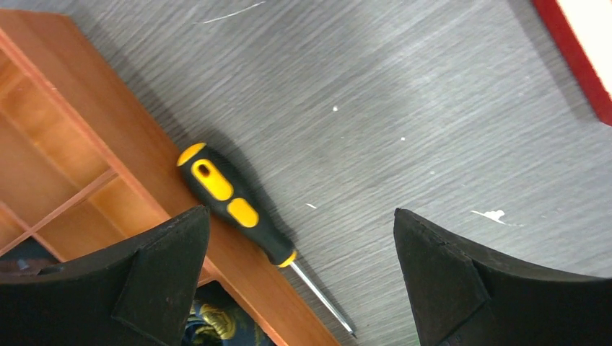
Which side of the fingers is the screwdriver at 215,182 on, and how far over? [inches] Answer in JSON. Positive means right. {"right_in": -2}
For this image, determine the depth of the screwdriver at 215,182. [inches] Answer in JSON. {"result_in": 7}
